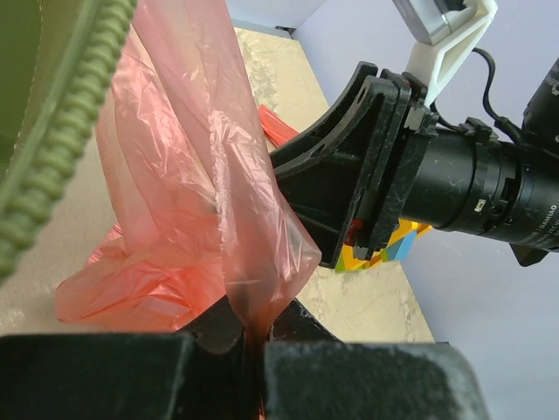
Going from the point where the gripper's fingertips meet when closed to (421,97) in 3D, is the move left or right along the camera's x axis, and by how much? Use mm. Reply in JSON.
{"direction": "right", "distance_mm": 73}

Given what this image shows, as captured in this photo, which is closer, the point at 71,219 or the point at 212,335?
the point at 212,335

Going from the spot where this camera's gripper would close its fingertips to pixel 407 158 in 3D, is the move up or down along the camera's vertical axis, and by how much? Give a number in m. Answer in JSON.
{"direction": "up", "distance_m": 0.050}

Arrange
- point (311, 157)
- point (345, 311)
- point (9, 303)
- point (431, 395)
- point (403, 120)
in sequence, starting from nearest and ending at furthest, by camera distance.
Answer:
point (431, 395) → point (403, 120) → point (311, 157) → point (9, 303) → point (345, 311)

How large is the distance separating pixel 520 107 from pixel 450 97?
10.7cm

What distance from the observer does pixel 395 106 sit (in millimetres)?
147

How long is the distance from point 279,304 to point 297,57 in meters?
0.683

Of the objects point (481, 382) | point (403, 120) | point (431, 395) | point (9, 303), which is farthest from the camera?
point (481, 382)

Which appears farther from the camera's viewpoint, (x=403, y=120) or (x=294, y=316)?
(x=403, y=120)

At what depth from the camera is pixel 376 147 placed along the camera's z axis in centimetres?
15.7

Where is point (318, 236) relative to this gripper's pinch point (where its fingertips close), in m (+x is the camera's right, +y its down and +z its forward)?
(0.026, -0.011, 0.040)

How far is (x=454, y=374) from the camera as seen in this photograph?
0.105 feet

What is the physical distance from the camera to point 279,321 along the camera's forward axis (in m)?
0.083

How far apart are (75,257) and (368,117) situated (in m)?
0.281

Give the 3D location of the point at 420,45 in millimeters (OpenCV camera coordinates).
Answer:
(67, -83, 166)

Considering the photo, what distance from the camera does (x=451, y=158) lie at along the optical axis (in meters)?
0.174

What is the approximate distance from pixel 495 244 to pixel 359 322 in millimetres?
288

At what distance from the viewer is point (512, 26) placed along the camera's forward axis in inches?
20.30

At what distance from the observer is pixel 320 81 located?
0.734 metres

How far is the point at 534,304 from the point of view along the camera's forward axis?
58.4 cm

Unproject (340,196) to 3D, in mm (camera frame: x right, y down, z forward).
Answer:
(29, -9, 179)

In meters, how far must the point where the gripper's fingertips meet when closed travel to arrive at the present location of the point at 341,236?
0.052

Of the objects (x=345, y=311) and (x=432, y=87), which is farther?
(x=345, y=311)

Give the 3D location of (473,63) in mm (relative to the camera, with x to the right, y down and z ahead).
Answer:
(312, -246, 556)

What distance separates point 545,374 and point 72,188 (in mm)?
785

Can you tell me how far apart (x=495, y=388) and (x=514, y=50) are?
61.0cm

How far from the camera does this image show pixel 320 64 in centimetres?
72.6
